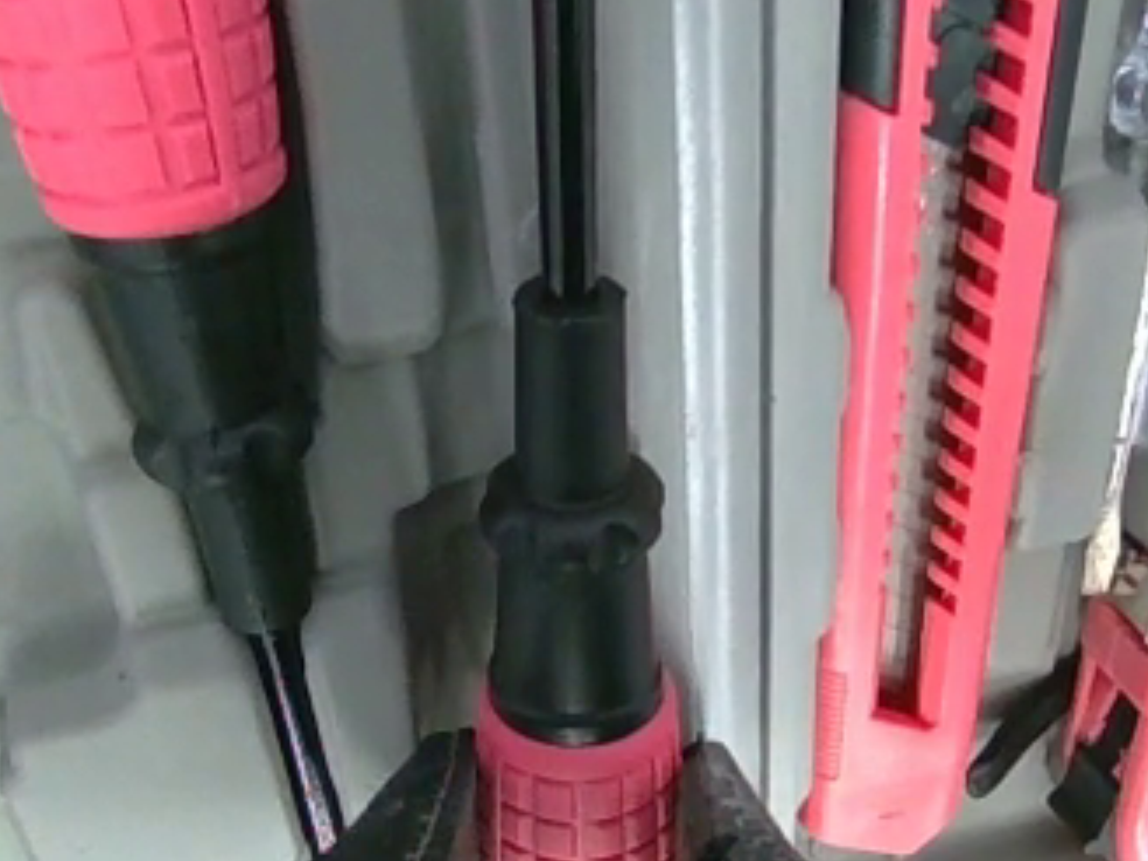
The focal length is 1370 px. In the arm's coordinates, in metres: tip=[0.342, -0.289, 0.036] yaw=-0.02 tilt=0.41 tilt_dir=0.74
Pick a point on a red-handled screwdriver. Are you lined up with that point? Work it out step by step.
Red-handled screwdriver: at (579, 712)
Spot straight below the gripper: (572, 763)
Error right in the image ≈ -0.003 m
Error up in the image ≈ 0.020 m
Image right, in the arm's axes = (cos(yaw), sin(yaw)) = (cos(-0.02), sin(-0.02)) = (1.000, -0.020)
Image up, in the arm's axes = (-sin(yaw), cos(yaw)) = (0.020, 1.000)
Move = error right × image right + error up × image up = -0.003 × (1.000, -0.020) + 0.020 × (0.020, 1.000) = (-0.003, 0.020) m
Target = tip + move = (0.342, -0.289) + (-0.003, 0.020) = (0.339, -0.269) m
Length of the move = √((-0.003)² + 0.020²) = 0.02022 m
Lined up (within 0.02 m)? 0.02022 ≥ 0.02, so no
